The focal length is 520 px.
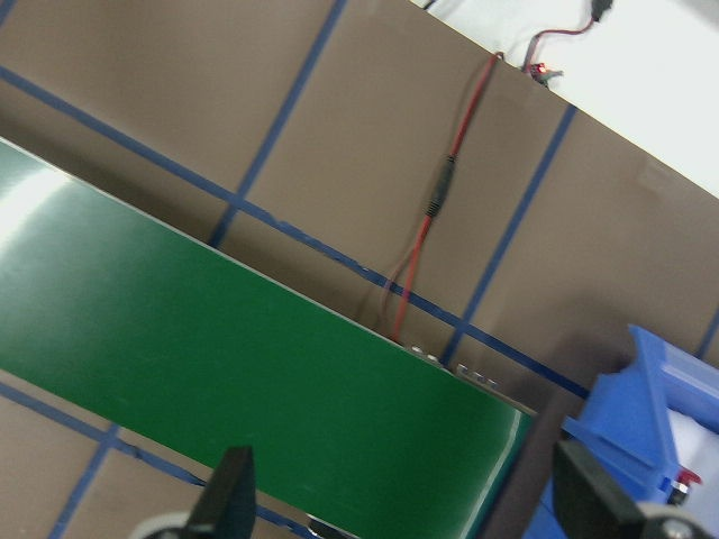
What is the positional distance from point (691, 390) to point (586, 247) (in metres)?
0.157

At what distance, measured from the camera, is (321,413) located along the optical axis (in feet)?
1.327

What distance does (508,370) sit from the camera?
1.626ft

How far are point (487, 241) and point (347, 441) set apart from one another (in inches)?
8.70

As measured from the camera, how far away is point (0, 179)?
1.207 ft

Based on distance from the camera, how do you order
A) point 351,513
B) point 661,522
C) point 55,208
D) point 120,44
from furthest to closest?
point 120,44 → point 351,513 → point 55,208 → point 661,522

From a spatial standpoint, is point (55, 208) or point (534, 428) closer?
point (55, 208)

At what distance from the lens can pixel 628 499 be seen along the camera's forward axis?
0.113m

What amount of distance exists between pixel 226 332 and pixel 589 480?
31.4cm

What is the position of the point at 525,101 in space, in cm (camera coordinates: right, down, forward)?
(15.0, -15.5, 48.7)

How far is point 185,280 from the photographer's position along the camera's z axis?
0.387 meters

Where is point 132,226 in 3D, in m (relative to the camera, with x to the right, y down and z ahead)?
(-0.171, -0.030, 0.380)

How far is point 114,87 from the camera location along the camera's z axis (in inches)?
17.37

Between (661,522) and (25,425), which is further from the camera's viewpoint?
(25,425)

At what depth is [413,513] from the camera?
41.5 cm

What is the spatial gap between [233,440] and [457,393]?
179 mm

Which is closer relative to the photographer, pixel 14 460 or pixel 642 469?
pixel 642 469

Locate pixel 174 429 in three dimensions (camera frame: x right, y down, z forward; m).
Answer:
(-0.143, 0.122, 0.387)

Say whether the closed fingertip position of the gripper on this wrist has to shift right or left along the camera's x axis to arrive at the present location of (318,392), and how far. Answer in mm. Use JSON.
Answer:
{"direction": "left", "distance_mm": 48}

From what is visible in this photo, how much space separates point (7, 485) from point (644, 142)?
694 millimetres

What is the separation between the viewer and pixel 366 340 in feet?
1.333

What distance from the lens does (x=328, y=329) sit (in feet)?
1.319

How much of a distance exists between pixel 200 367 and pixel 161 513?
168 millimetres

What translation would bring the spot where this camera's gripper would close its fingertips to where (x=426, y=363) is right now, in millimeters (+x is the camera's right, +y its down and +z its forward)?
(37, 17, 254)

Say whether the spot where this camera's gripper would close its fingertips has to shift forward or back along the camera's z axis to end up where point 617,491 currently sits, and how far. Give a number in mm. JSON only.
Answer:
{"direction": "back", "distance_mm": 43}

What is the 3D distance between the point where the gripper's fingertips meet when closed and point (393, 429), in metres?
0.263

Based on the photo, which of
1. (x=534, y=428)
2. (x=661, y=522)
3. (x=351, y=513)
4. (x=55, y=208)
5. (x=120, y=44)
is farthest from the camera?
(x=534, y=428)
